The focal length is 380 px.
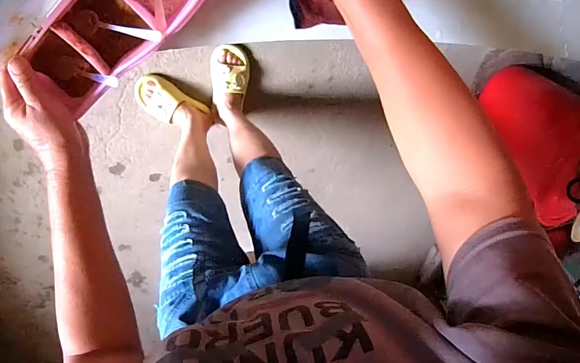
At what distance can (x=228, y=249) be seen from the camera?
69.5 centimetres

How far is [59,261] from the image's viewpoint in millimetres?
309

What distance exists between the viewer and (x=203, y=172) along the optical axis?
0.882 m

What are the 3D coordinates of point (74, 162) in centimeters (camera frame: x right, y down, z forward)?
(-19.3, -1.9, 30.2)

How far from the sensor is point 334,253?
1.986ft

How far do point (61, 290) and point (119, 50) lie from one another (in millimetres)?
238

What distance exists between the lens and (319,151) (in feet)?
4.529

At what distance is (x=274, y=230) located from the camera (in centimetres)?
67.8

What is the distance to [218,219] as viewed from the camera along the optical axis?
750 mm

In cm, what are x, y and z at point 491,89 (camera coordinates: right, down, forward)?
(79.2, -36.3, 131.7)

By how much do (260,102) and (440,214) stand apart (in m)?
0.951

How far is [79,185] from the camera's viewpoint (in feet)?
1.019

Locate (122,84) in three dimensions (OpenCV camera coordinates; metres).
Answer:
(-0.492, -0.290, 1.022)

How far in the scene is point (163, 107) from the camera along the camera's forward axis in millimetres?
1032
